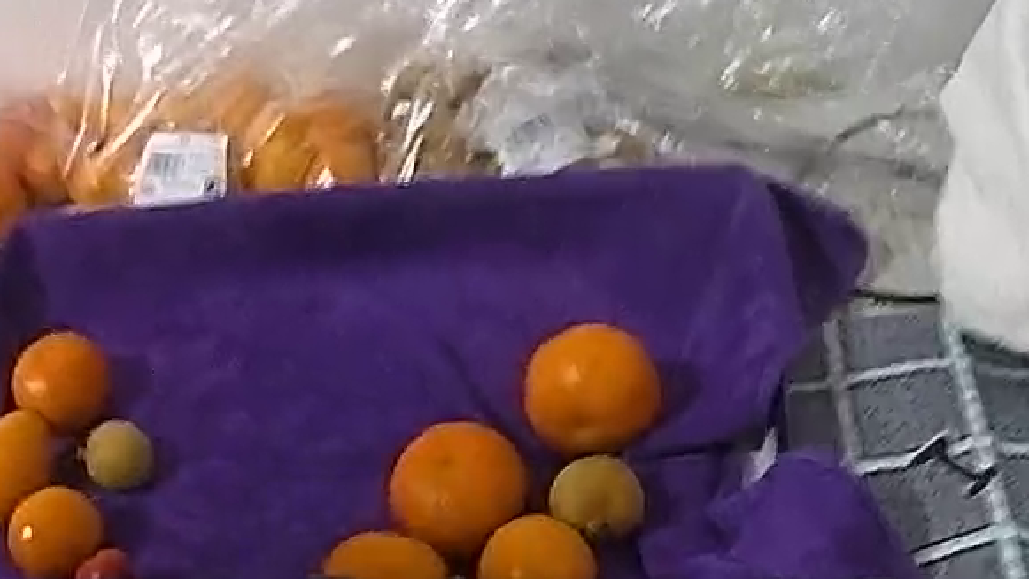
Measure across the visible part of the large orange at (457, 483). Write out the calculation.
Actual size ~ 4.1 cm
Edges: (409, 532), (504, 437)
Size in pixels = sqrt((504 - 409)**2 + (532 - 437)**2) = 134 px
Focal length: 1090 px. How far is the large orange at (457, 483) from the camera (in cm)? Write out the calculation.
Distance = focal length * actual size / size in pixels = 1090 * 4.1 / 134 = 33.4 cm
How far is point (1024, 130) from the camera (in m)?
0.354
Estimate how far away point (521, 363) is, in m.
0.392
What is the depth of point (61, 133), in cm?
53.1
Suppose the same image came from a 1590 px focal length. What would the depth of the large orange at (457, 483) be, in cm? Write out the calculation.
Distance = focal length * actual size / size in pixels = 1590 * 4.1 / 134 = 48.6 cm
